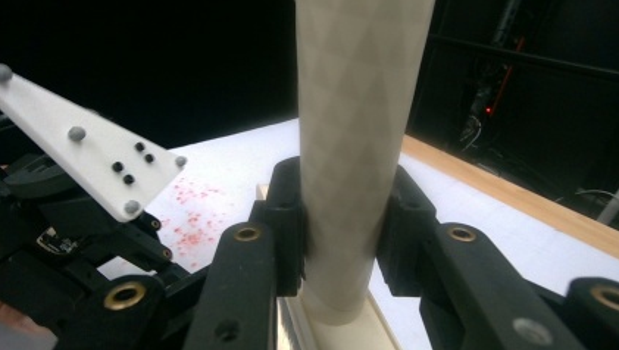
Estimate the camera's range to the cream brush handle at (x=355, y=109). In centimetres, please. 6.2 cm
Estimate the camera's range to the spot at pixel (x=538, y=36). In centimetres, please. 158.2 cm
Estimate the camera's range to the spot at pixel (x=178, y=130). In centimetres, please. 87.6 cm
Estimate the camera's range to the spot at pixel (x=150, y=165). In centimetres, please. 16.2 cm
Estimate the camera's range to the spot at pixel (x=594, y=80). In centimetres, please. 87.1 cm
